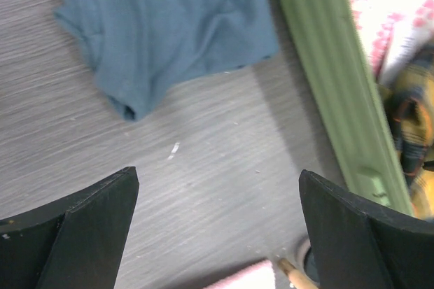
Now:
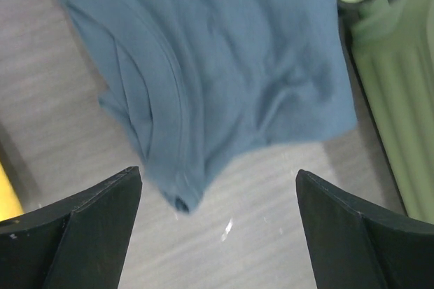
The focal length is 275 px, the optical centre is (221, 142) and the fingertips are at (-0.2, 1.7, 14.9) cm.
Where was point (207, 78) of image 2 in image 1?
[153, 5]
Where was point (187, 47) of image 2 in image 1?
out of view
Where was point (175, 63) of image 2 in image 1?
out of view
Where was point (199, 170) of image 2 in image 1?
[144, 83]
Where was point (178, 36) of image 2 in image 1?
out of view
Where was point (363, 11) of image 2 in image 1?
out of view
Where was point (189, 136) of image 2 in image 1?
[136, 53]
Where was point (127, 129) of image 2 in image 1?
[81, 40]
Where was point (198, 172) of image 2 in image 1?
[144, 84]
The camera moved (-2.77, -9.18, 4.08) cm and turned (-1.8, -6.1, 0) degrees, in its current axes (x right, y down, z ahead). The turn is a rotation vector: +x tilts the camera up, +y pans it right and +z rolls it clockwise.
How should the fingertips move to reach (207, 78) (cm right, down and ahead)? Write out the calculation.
Same point in image 1: (153, 5)
Lens distortion: small
Corrected for the turn = (153, 5) rotated by (1.8, 6.1, 0) degrees = (183, -3)
Parallax in y = -3 - 78 = -81 px
Pixels from centre = -3 - 142 = -145 px
Depth = (focal length · move down - pixels from centre · move ahead) / parallax = (275 · (-9.18) - (-145) · 4.08) / (-81) = (-2524.5 - (-591.6)) / (-81) = -1932.9 / (-81) = 23.9 cm
Right of the camera = (x - centre x) · depth / focal length = (207 - 221) · 23.9 / 275 = -1.2 cm
Down from the camera = (y - centre y) · depth / focal length = (78 - 142) · 23.9 / 275 = -5.6 cm
From the fingertips = (right, down, depth) - fingertips = (-1.2, -5.6, 23.9) - (-0.2, 1.7, 14.9) = (-1.0, -7.3, 9.0) cm
Between the fingers? no
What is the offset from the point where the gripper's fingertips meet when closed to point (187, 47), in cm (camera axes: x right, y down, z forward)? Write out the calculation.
Same point in image 1: out of view, so can't triangulate
Estimated depth ≈ 22.0 cm
Right of the camera = (x - centre x) · depth / focal length = (187 - 221) · 22.0 / 275 = -2.7 cm
Down from the camera = (y - centre y) · depth / focal length = (47 - 142) · 22.0 / 275 = -7.6 cm
From the fingertips = (right, down, depth) - fingertips = (-2.7, -7.6, 22.0) - (-0.2, 1.7, 14.9) = (-2.5, -9.3, 7.1) cm
Between the fingers? no
